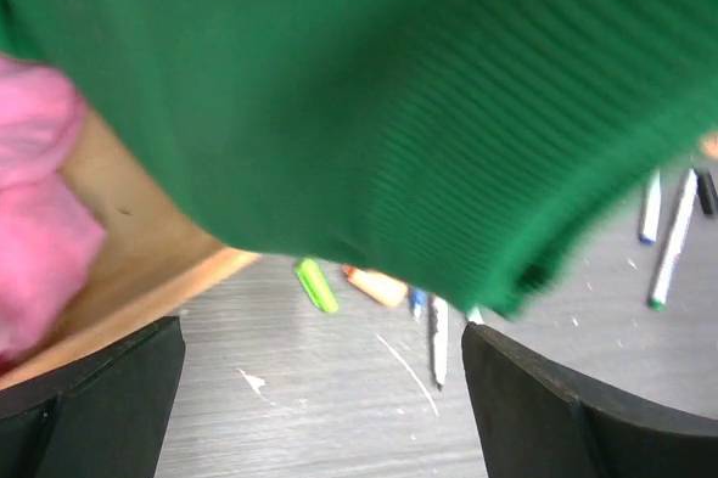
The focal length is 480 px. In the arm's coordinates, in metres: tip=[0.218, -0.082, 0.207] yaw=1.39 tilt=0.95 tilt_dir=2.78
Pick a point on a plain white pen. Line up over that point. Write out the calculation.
Plain white pen: at (676, 236)
Going straight down, the gripper lands at: (258, 310)
Gap right in the picture ~ 0.365 m
Gap up in the picture ~ 0.064 m
Picture right, in the arm's axes = (cos(yaw), sin(yaw)) = (cos(1.39), sin(1.39)) = (0.180, 0.984)
Picture up, in the arm's axes = (-sin(yaw), cos(yaw)) = (-0.984, 0.180)
Move = gap right * picture right + gap up * picture up = 0.365 * (0.180, 0.984) + 0.064 * (-0.984, 0.180) = (0.003, 0.371) m
New position = tip + move = (0.218, -0.082) + (0.003, 0.371) = (0.221, 0.289) m
Distance to move = sqrt(0.003**2 + 0.371**2) = 0.371 m
Lined up already (within 0.02 m)? 0.371 >= 0.02, so no
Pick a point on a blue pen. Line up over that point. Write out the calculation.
Blue pen: at (421, 303)
Going straight down, the gripper lands at: (258, 310)
Gap right in the picture ~ 0.122 m
Gap up in the picture ~ 0.005 m
Picture right, in the arm's axes = (cos(yaw), sin(yaw)) = (cos(1.39), sin(1.39)) = (0.180, 0.984)
Picture up, in the arm's axes = (-sin(yaw), cos(yaw)) = (-0.984, 0.180)
Move = gap right * picture right + gap up * picture up = 0.122 * (0.180, 0.984) + 0.005 * (-0.984, 0.180) = (0.017, 0.121) m
New position = tip + move = (0.218, -0.082) + (0.017, 0.121) = (0.235, 0.039) m
Distance to move = sqrt(0.017**2 + 0.121**2) = 0.122 m
Lined up already (within 0.02 m)? 0.122 >= 0.02, so no
